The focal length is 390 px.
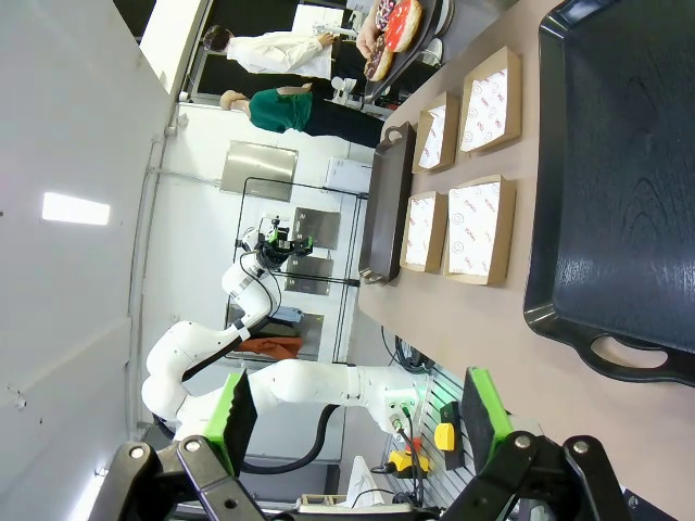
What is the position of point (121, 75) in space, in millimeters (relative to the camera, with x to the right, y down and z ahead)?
(-1857, -1585, 2582)

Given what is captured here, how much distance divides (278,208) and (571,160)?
4.036 meters

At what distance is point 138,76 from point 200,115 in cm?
120.0

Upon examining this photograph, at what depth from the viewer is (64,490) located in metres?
2.076

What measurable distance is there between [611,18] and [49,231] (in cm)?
276.8

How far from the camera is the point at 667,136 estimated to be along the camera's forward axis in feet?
0.801

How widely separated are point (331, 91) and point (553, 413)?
3.155 m

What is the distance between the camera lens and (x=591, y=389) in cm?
31.5

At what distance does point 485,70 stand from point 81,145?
9.020 ft

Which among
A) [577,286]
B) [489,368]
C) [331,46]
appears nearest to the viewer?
[577,286]

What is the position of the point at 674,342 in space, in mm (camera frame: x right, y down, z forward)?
(253, 57, 228)

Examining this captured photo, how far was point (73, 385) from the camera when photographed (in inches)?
93.66

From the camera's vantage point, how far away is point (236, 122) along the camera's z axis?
418.4cm

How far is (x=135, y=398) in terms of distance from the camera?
145.07 inches

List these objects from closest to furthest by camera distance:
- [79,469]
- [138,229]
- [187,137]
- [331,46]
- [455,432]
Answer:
[455,432]
[331,46]
[79,469]
[138,229]
[187,137]

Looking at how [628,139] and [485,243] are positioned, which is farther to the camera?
[485,243]

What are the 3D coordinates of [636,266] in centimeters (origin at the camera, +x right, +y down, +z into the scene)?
(24.9, -0.3, 27.8)

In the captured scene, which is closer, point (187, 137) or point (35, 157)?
point (35, 157)

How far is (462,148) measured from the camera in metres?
0.599

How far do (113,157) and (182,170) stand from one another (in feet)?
4.030

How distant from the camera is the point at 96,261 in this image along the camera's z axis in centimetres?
276.9

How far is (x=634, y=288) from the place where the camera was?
0.911ft

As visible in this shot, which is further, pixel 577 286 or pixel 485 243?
pixel 485 243
